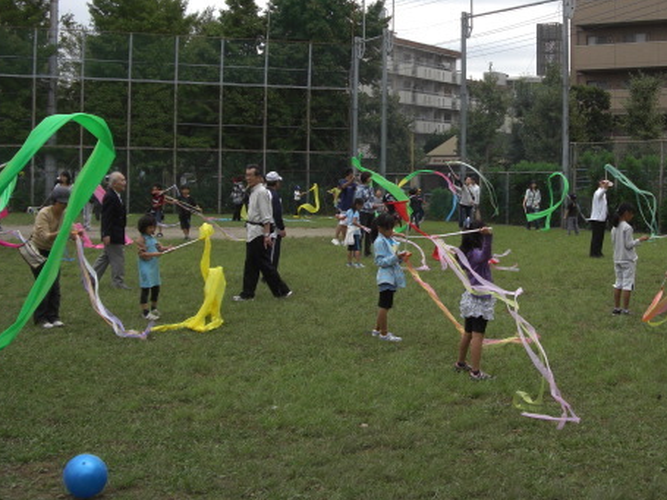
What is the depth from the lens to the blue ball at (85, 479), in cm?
502.7
